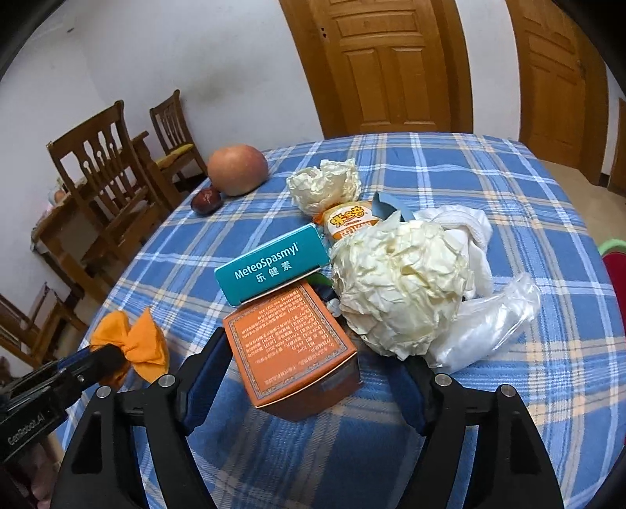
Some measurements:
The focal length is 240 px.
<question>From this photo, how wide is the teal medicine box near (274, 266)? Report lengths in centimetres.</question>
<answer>approximately 1.8 centimetres</answer>
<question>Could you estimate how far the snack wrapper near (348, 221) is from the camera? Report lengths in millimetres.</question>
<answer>approximately 164 millimetres</answer>
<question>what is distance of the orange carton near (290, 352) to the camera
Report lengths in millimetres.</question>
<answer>approximately 87 millimetres</answer>
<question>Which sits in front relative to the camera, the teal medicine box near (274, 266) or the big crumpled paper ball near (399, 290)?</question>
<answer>the big crumpled paper ball</answer>
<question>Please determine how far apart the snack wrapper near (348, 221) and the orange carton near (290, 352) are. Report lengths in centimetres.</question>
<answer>approximately 10.6 centimetres</answer>
